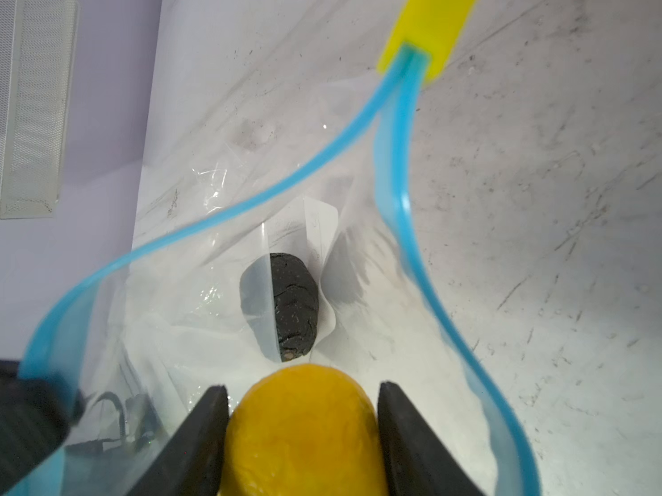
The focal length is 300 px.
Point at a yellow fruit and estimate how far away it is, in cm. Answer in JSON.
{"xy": [301, 434], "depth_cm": 7.6}
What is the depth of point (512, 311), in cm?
15.1
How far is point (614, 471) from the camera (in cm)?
12.4
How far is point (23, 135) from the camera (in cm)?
39.2
